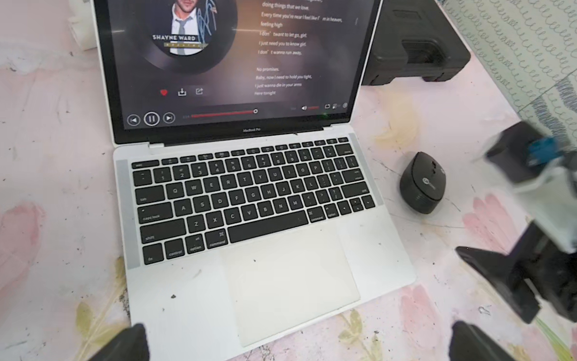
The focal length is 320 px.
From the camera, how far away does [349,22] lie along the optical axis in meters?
0.374

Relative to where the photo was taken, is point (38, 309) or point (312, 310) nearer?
point (38, 309)

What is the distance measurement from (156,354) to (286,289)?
0.414 feet

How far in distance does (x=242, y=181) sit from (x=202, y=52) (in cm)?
13.5

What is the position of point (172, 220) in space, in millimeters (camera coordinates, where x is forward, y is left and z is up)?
(329, 114, -36)

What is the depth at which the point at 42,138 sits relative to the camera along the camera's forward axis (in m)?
0.327

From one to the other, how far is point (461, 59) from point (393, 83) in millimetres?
128

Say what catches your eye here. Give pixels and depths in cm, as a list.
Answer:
- laptop [253,191]: 37.1 cm

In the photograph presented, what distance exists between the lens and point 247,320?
315 millimetres

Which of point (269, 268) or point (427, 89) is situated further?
point (427, 89)

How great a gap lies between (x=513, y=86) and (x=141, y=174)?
795 millimetres

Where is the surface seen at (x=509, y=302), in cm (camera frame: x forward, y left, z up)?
(27.0, -18.4, -9.5)

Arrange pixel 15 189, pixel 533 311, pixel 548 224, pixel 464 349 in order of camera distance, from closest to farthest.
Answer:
pixel 464 349
pixel 548 224
pixel 533 311
pixel 15 189

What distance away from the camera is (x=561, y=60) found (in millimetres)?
629

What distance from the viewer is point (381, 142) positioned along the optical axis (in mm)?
486

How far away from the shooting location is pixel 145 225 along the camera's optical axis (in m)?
0.319

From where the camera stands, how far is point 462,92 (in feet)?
2.022

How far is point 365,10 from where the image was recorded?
375 mm
